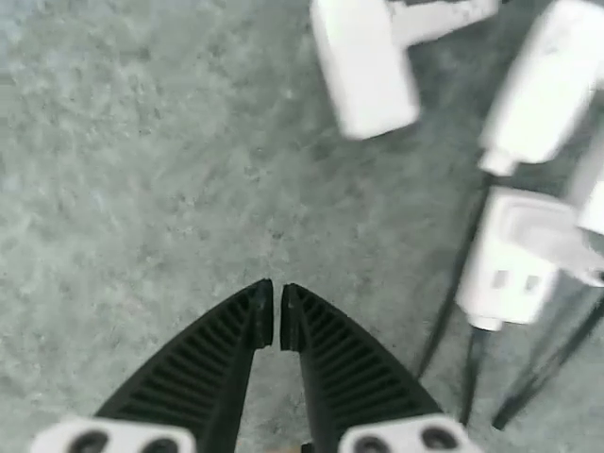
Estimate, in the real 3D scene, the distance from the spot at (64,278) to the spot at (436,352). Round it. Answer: Around 16 cm, point to point.
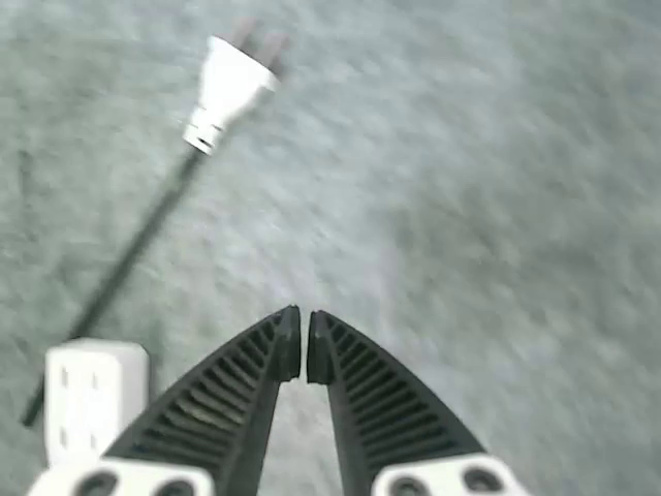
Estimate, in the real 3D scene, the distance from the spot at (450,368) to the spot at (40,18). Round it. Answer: Around 22 cm, point to point.
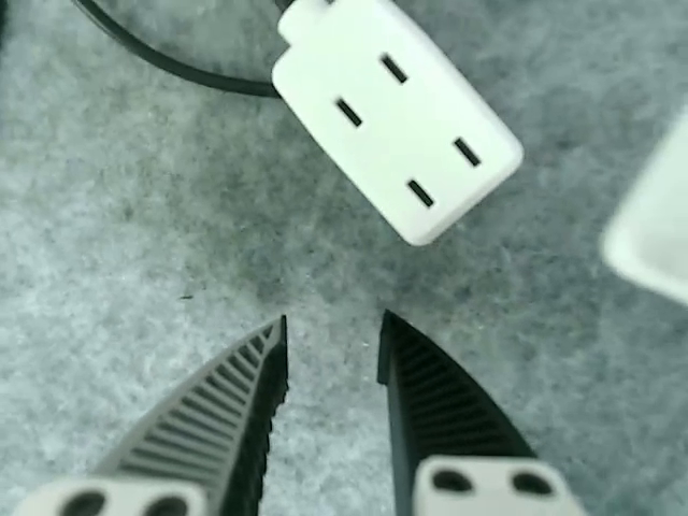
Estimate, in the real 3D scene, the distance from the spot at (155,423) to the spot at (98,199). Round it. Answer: Around 7 cm, point to point.
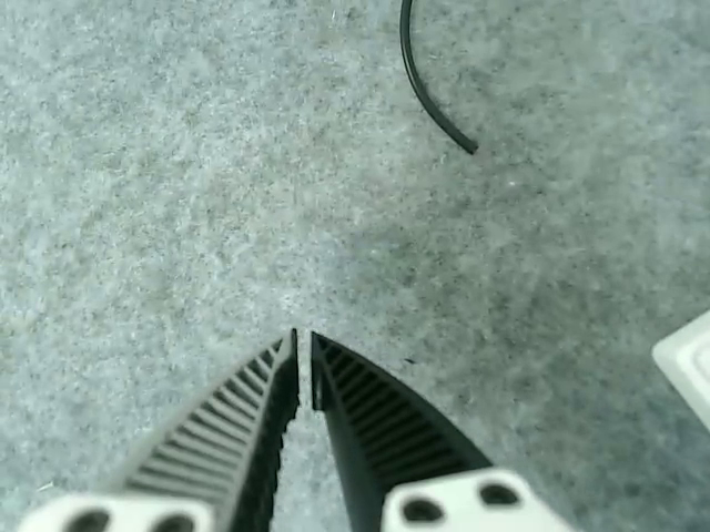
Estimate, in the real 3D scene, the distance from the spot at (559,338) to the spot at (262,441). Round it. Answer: Around 11 cm, point to point.
